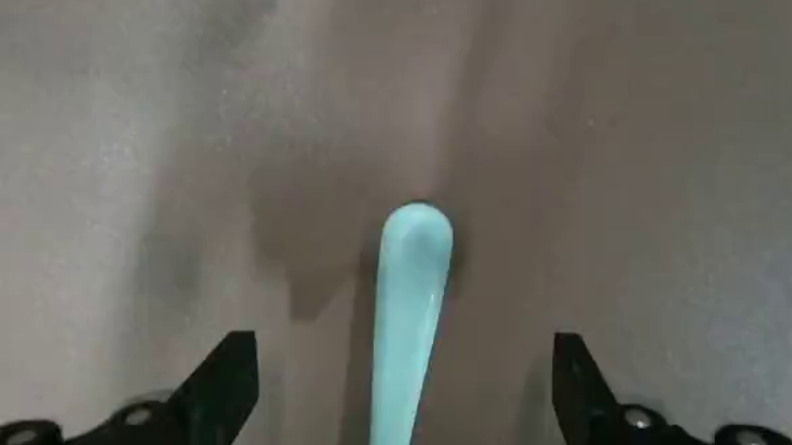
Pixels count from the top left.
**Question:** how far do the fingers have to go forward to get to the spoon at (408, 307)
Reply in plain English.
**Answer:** For the fingertips to be even with the spoon at (408, 307), the arm must advance 1.1 centimetres.

